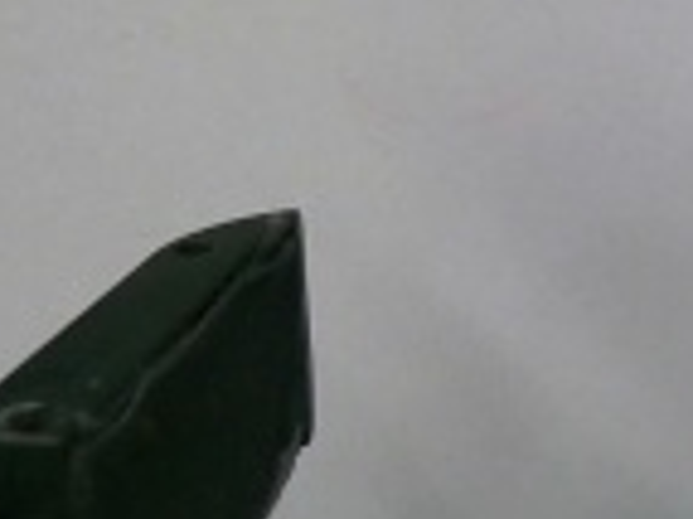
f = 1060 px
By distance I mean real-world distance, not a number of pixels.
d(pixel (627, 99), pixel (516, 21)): 3 centimetres.
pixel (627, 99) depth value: 17 centimetres.
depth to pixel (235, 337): 8 centimetres.
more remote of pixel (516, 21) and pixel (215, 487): Pixel (516, 21).
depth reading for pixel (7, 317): 17 centimetres.
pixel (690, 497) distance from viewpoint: 13 centimetres.
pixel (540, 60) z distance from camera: 18 centimetres.
